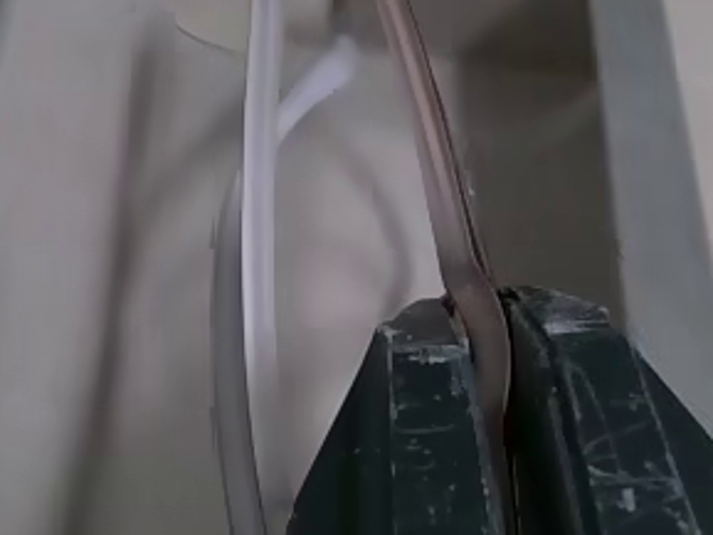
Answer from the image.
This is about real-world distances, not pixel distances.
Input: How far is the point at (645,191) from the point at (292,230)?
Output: 5.9 centimeters
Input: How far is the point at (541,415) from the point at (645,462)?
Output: 0.9 centimeters
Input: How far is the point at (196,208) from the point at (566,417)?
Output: 10.3 centimeters
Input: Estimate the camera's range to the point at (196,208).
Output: 16.4 centimeters
